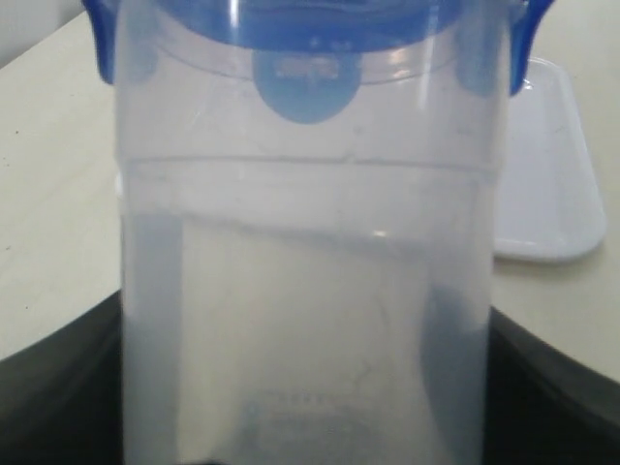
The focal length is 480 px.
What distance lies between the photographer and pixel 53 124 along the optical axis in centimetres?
35.9

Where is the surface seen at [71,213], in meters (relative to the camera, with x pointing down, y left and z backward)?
(0.002, 0.138, -0.280)

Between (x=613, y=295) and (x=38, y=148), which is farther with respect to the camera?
(x=38, y=148)

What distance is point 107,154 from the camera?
32.3 centimetres

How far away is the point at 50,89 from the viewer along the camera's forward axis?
40.3cm

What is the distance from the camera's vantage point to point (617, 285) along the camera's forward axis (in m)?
0.21

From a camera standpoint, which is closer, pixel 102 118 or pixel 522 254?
pixel 522 254

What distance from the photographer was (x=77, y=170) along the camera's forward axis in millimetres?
312

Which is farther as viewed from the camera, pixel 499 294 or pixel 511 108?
pixel 511 108

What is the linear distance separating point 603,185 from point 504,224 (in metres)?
0.06

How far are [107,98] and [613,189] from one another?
353 mm

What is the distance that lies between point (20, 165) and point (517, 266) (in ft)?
1.02

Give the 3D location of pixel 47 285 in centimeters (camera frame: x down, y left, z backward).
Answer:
(3.7, 13.0, -24.0)

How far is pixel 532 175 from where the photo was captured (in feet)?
0.86

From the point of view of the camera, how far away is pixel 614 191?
9.81 inches

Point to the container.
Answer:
(310,291)

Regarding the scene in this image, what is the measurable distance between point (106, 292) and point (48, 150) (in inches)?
6.04

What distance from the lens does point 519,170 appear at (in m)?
0.27
